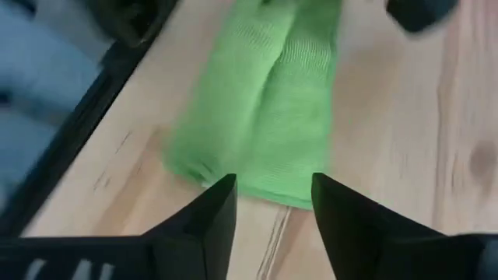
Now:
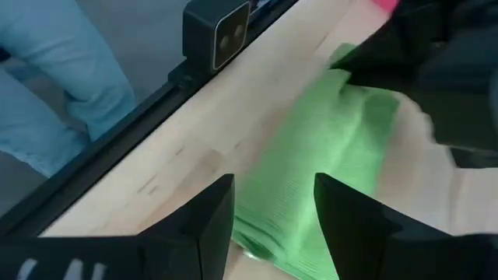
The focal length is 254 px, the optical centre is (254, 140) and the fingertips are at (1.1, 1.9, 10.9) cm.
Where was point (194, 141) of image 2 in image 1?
[139, 122]
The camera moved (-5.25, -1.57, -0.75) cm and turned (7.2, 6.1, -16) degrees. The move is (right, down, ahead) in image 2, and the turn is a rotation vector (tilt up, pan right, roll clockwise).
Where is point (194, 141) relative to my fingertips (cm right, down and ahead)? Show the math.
Same point in image 1: (139, 122)
Lens distortion: small
Without the rotation = (139, 122) rotated by (-7.2, -6.1, 16) degrees = (112, 117)
Shift in x = 112 - 194 = -82 px
Pixels from centre = 112 - 254 = -142 px
Depth = (focal length * move right - pixels from centre * move ahead) / shift = (254 * (-5.25) - (-142) * (-0.75)) / (-82) = (-1333.5 - 106.5) / (-82) = -1440 / (-82) = 17.6 cm
Right of the camera = (x - centre x) * depth / focal length = (194 - 254) * 17.6 / 254 = -4.2 cm
Down from the camera = (y - centre y) * depth / focal length = (141 - 140) * 17.6 / 254 = 0.1 cm
From the fingertips = (right, down, depth) - fingertips = (-4.2, 0.1, 17.6) - (1.1, 1.9, 10.9) = (-5.3, -1.8, 6.7) cm
If I closed now, would that point be between the fingertips? no
